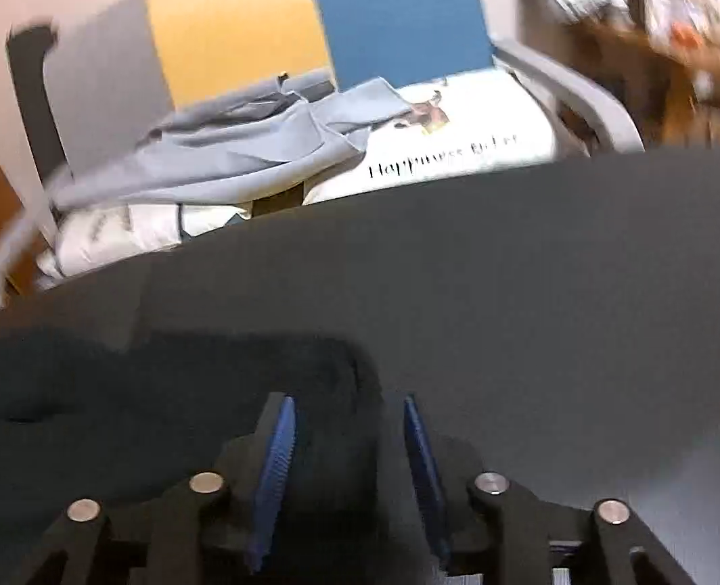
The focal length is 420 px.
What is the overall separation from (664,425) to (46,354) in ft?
1.498

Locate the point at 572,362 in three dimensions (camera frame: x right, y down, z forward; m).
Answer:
(0.140, 0.046, 0.245)

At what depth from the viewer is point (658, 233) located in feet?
1.007

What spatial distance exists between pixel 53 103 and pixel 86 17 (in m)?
0.313

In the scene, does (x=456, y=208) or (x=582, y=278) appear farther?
(x=456, y=208)

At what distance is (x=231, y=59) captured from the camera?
2.534 feet

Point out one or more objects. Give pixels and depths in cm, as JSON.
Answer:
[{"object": "chair", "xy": [357, 2], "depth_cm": 72.6}]

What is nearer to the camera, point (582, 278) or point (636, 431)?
point (636, 431)

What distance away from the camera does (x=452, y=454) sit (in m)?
0.088

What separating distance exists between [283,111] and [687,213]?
0.713 metres

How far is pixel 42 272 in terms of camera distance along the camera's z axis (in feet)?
2.338

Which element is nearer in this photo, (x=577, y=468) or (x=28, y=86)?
(x=577, y=468)

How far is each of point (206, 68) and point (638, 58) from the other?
104.9 cm

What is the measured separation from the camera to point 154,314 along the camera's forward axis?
0.355 meters

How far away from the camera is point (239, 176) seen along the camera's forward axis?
2.216 ft

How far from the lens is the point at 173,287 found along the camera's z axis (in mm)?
377

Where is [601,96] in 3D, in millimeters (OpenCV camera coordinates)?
(397, -319, 543)

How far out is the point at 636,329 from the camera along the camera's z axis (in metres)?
0.250
